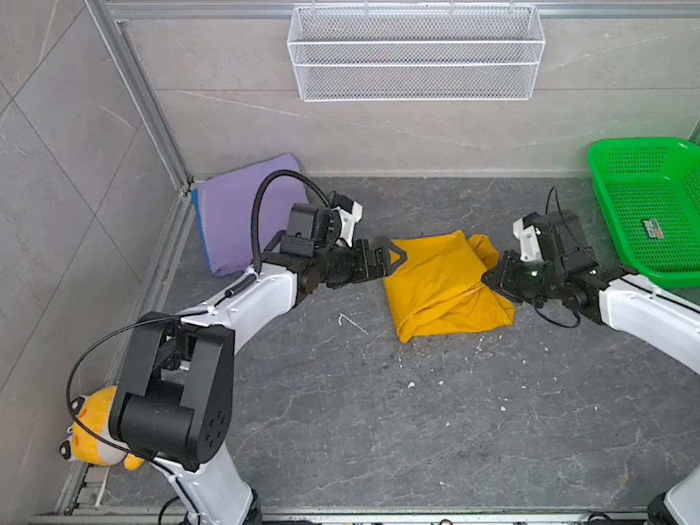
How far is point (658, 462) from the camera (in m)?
0.833
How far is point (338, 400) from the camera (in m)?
0.897
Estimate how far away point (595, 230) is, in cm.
113.8
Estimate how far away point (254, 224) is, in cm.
71.4
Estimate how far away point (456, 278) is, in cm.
100.9
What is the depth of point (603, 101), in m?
1.108
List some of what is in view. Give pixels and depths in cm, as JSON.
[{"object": "green plastic basket", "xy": [673, 225], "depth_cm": 114.1}, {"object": "white wire mesh basket", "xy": [332, 59], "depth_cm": 90.0}]
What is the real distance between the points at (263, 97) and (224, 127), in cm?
12.7
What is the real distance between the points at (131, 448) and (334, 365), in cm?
45.8
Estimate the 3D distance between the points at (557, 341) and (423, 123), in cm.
53.6
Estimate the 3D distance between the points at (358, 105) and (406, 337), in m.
0.501
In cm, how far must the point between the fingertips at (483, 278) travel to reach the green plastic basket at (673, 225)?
51.2
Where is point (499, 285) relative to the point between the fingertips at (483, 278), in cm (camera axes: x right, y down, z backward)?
0.9, -0.2, 11.1
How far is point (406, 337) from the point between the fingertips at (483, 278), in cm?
17.8
